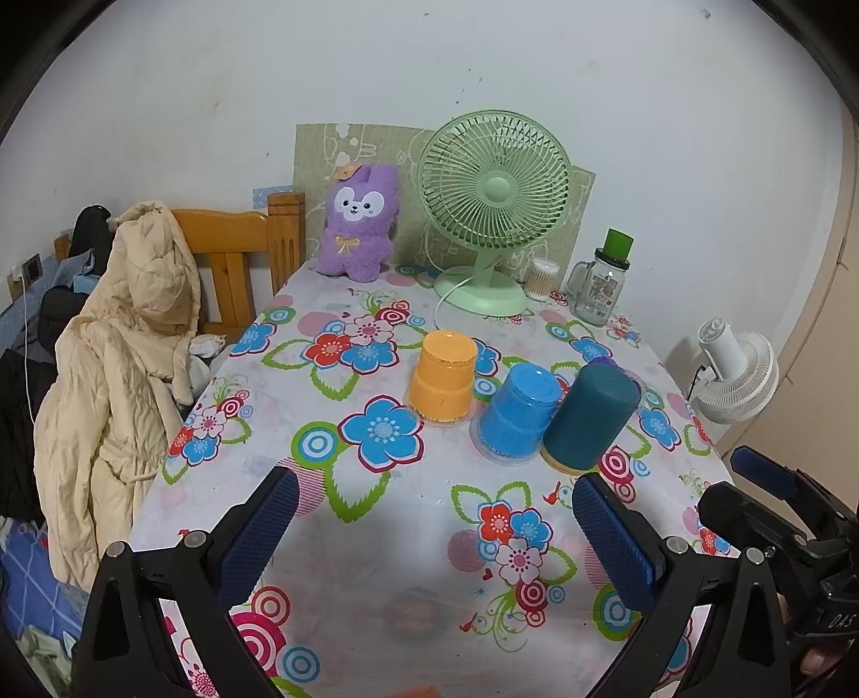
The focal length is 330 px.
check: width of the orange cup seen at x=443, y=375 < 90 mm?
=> Yes.
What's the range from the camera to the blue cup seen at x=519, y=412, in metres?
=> Around 0.287 m.
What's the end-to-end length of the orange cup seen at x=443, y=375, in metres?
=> Around 0.094 m.
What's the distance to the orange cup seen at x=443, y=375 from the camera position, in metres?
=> Around 0.308 m.
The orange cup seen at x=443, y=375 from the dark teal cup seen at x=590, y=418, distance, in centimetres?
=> Around 14.2 cm.
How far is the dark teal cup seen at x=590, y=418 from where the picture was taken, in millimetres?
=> Around 270 mm.
